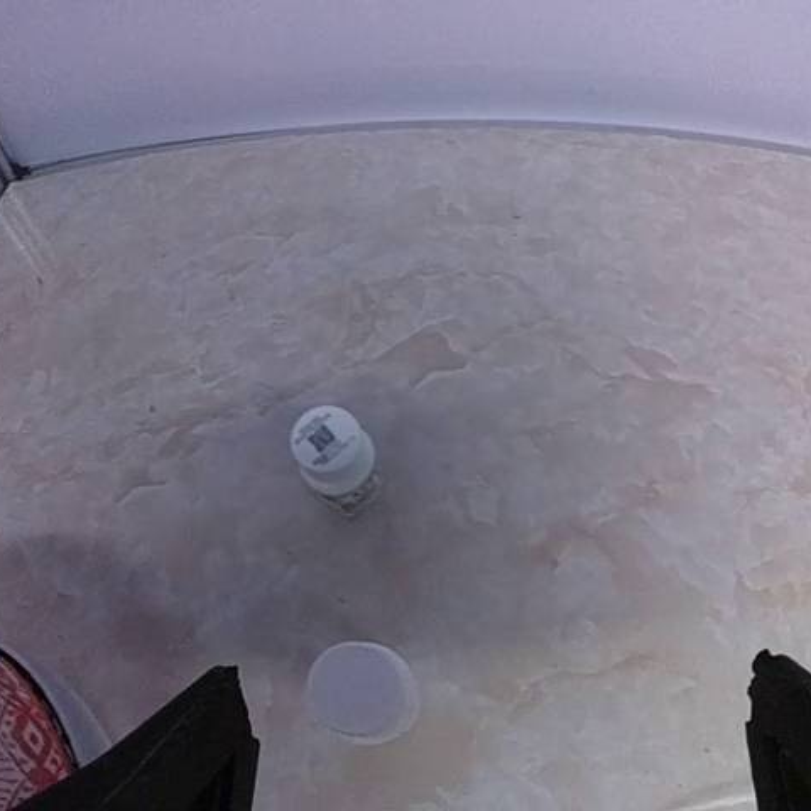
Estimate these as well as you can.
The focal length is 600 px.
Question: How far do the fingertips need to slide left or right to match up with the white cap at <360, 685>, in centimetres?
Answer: 3.9 centimetres to the left.

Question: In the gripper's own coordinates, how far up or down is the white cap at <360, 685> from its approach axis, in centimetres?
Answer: 5.3 centimetres down.

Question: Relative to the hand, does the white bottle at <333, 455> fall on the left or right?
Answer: Left.

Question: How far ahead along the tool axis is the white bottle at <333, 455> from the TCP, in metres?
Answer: 0.111 metres.

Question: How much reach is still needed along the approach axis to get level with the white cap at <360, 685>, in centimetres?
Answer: 4.3 centimetres.

